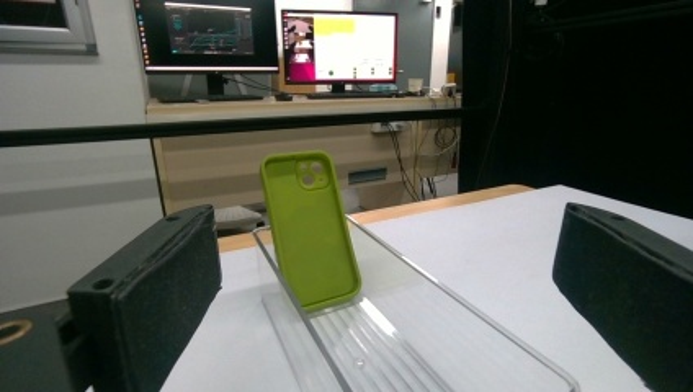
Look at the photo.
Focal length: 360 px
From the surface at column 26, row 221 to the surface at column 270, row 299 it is 129.6 cm.
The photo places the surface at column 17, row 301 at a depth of 121.9 cm.
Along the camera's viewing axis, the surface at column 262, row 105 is 140.0 cm out.
